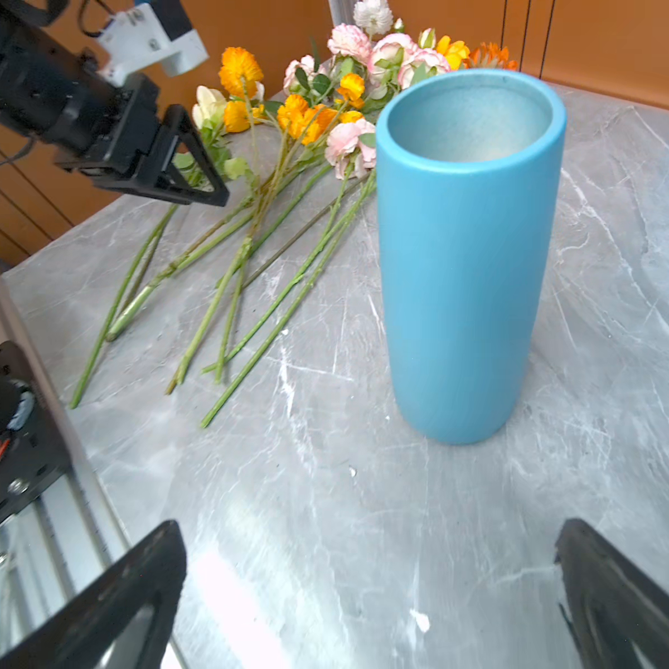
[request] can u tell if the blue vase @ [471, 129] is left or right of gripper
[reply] right
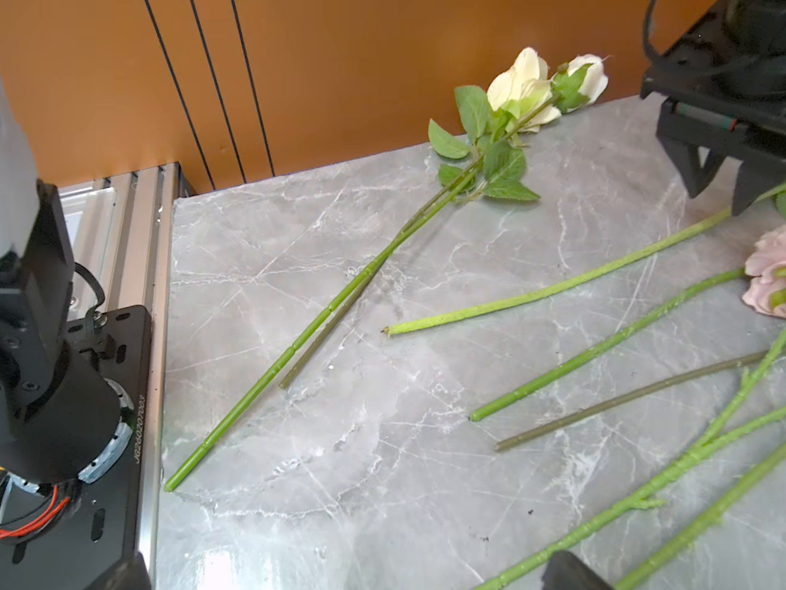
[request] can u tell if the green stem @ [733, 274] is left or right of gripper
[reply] right
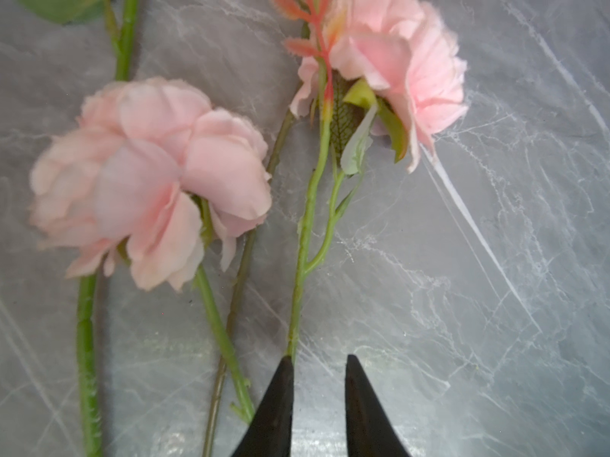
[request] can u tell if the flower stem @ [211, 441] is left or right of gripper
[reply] left
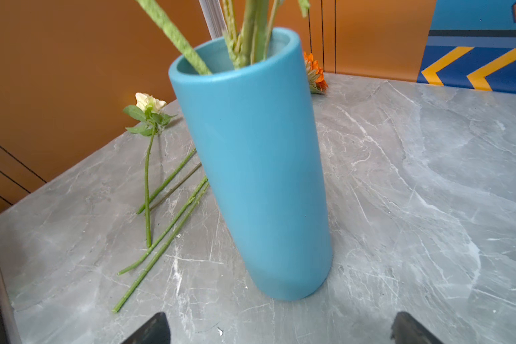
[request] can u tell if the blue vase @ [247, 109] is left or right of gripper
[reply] left
